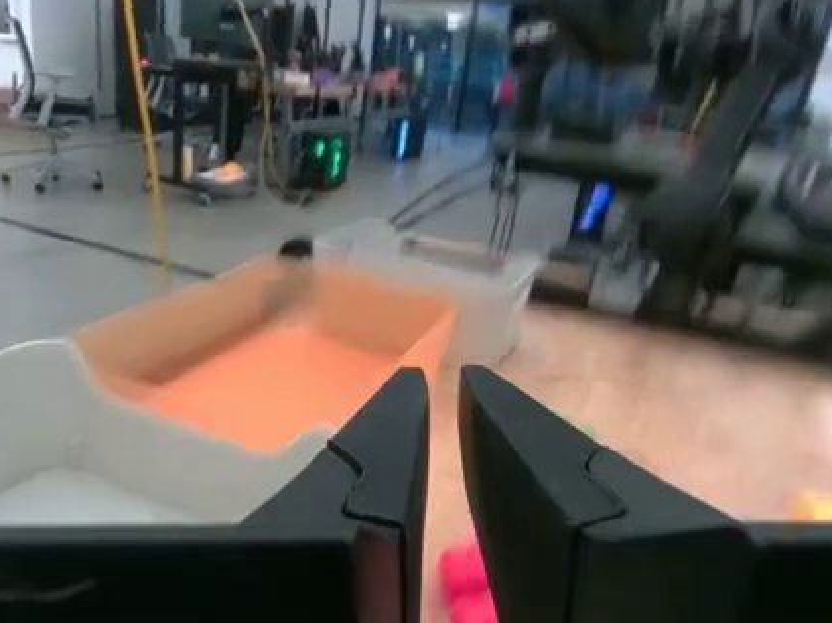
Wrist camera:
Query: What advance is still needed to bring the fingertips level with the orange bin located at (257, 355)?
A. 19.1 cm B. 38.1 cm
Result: B.
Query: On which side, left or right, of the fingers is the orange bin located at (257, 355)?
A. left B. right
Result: A.
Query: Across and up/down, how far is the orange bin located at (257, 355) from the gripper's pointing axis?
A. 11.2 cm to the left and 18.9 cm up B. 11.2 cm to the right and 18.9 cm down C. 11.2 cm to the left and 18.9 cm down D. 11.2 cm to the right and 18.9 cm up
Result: C.
